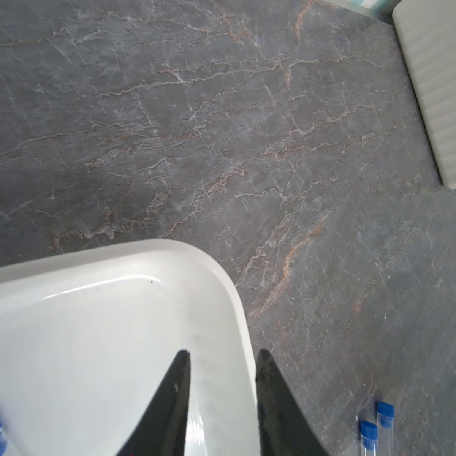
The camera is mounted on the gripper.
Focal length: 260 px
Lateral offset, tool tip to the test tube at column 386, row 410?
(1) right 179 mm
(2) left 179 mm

(1)

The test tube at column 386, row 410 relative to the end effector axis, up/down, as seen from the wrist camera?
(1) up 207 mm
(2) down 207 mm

(2)

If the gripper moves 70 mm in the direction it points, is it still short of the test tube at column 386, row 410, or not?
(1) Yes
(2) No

(1)

